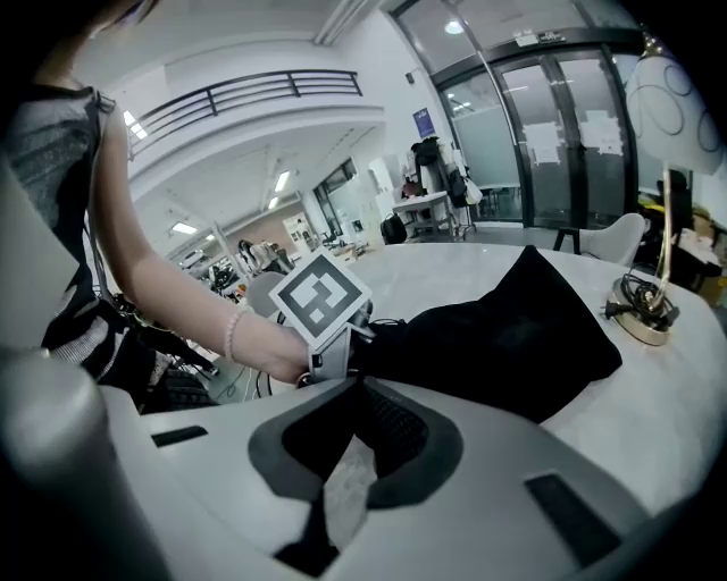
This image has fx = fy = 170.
Q1. Which of these two is further from the camera: the point at <209, 283>, the point at <351, 135>?
A1. the point at <351, 135>

Q2. Can you tell me which is farther away, the point at <398, 152> or the point at <358, 291>?
A2. the point at <398, 152>

Q3. Is the point at <286, 242> less than 3 m from the camera? (yes/no)
A3. no

Q4. What is the distance between the point at <351, 135> and the point at <209, 283>, measured point to point?
A4. about 3.88 m

Q5. How far away does the point at <410, 153> sit from the point where this was shot?
A5. about 2.23 m

